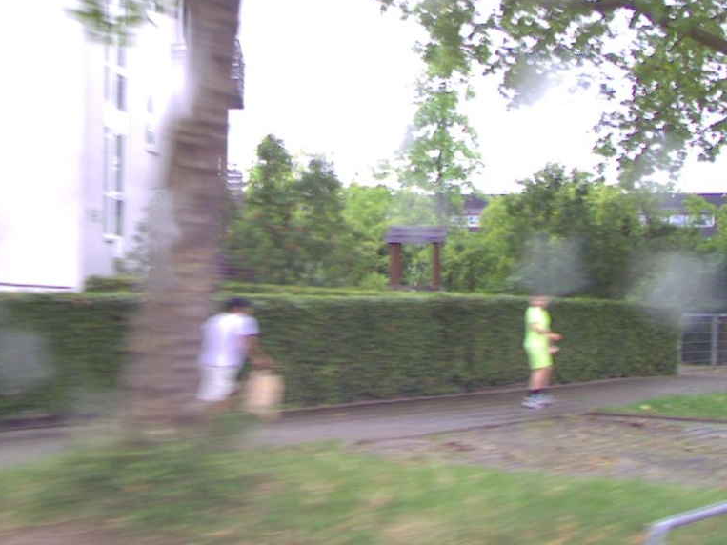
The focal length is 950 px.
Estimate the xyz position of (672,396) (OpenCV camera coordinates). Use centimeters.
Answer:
(439, 174, 1426)

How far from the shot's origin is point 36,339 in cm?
956

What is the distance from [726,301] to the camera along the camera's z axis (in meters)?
25.4

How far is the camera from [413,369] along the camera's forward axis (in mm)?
14067

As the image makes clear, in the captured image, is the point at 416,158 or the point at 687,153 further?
the point at 416,158

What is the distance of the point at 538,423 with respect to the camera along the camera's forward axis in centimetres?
1167

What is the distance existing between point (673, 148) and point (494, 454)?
20.1 m

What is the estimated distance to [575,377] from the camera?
17491 millimetres

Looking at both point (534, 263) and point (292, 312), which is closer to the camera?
point (292, 312)

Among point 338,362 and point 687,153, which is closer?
point 338,362

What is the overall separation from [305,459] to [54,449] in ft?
7.11

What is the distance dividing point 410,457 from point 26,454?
11.5 ft

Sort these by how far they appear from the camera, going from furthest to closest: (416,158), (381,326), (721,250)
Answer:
(416,158), (721,250), (381,326)

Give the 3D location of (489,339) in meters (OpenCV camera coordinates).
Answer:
(1.97, 1.05, 15.46)

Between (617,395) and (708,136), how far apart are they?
14.1 metres

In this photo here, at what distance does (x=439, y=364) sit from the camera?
47.6 feet

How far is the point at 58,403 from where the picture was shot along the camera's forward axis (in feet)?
31.9

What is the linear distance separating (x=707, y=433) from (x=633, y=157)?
14.4 meters

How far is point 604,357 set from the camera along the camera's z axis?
715 inches

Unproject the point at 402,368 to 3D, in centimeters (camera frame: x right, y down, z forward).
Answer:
(54, 135, 1391)

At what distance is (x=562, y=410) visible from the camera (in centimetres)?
1294

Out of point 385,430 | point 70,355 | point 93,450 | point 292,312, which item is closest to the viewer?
point 93,450

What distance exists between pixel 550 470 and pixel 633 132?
50.9 ft
